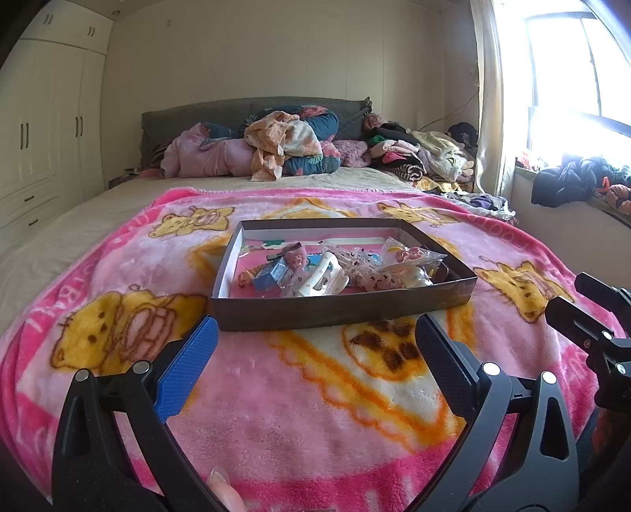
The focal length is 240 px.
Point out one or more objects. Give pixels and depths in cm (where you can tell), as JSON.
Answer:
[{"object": "fuzzy pink blanket", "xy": [300, 414], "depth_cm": 14.7}, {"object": "shallow rectangular cardboard box", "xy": [343, 303], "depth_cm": 22.1}, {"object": "small blue packet", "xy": [270, 276], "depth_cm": 25.6}, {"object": "quilted grey headboard", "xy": [166, 118], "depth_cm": 168.1}, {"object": "bed", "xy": [47, 236]}]

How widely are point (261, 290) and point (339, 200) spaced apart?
1.566 ft

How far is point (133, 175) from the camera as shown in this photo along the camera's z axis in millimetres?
1827

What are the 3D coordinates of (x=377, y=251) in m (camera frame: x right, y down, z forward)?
(0.102, 0.002, 0.390)

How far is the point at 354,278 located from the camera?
271 mm

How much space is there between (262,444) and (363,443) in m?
0.069

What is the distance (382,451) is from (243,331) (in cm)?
16.4

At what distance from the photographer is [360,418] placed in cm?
14.4

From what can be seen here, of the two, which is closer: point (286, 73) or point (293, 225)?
point (293, 225)

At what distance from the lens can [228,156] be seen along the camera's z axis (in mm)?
1188

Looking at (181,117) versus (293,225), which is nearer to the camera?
(293,225)

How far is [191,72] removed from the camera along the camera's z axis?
1683 mm

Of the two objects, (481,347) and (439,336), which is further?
(481,347)

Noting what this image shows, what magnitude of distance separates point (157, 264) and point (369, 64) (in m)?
2.606

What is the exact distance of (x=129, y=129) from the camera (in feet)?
5.837

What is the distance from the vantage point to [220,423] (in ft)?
0.433

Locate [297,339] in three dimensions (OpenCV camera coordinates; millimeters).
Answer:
(-17, 82, 215)

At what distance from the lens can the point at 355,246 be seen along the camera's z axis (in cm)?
40.4
